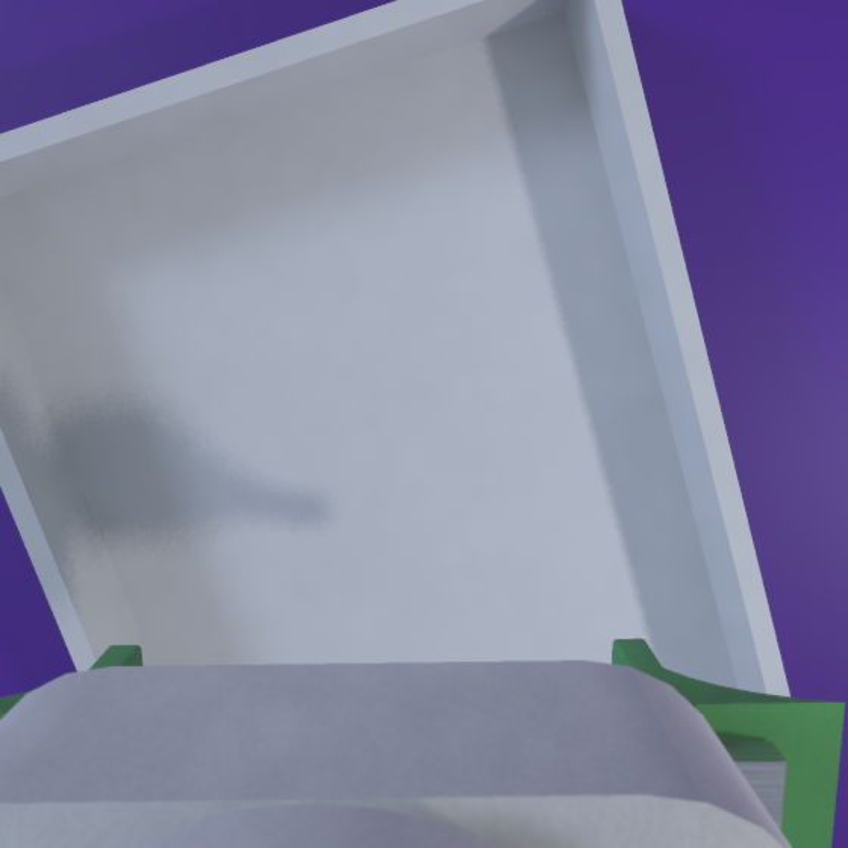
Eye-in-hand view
**Do we move right or left to line up with the spot at column 135, row 479?**
left

**Do we move right or left to line up with the spot at column 197, row 246?**
left

**Do we move right or left to line up with the spot at column 285, row 455?**
left

**How far would the fingers have to move in a straight line to touch the tray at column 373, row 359? Report lengths in mm. Digits only.**
90

**Using the camera on the wrist, should the hand be nudged up or down to point right at the spot at column 285, row 455?**
up

**up or down in the picture so the gripper points at the spot at column 135, row 479**
up

